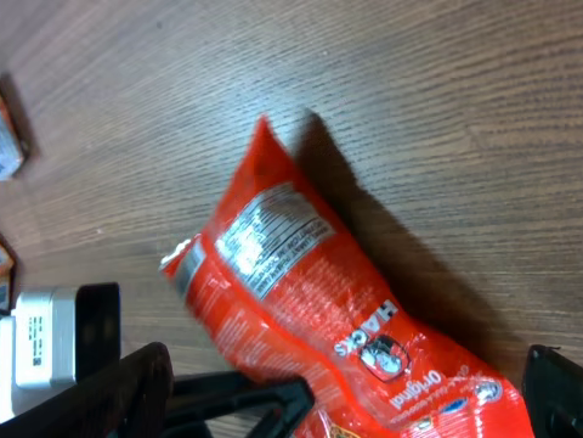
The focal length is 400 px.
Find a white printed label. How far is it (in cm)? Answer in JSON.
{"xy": [279, 229], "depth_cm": 15.4}
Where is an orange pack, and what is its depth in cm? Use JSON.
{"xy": [293, 303], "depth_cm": 15.3}
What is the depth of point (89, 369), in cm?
17.3
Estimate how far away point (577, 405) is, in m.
0.073
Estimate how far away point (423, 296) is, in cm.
16.6
